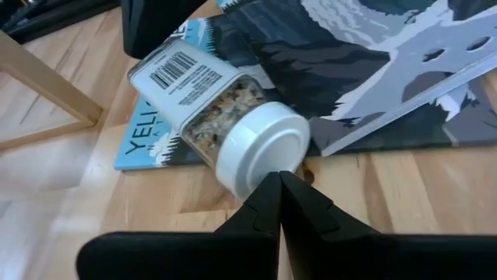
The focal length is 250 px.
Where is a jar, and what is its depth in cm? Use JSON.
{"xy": [244, 131], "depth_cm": 9.8}
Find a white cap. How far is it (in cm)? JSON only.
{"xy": [266, 141], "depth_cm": 9.9}
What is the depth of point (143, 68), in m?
0.144
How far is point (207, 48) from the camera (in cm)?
20.6
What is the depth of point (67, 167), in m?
0.203
